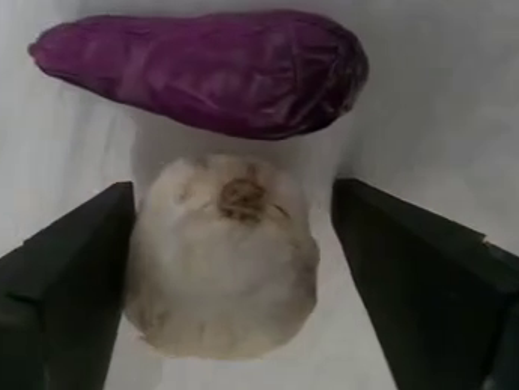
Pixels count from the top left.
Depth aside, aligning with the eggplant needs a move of 0.8 centimeters left and 3.7 centimeters up.
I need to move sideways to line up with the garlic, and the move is 0.5 centimeters left.
